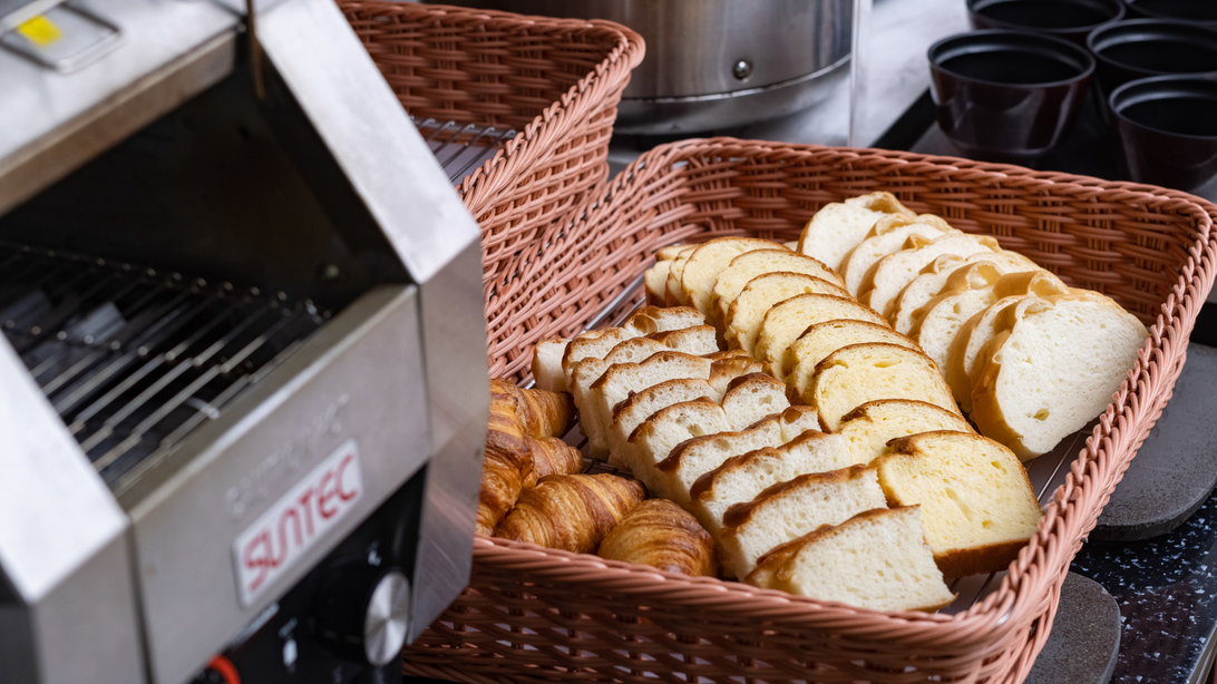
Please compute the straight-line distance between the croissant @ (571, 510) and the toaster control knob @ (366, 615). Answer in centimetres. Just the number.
26.5
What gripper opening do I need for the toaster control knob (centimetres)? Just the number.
4.0
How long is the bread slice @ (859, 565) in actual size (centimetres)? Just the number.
9.6
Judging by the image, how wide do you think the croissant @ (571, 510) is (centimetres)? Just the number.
4.5
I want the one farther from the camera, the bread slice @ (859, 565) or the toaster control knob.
bread slice
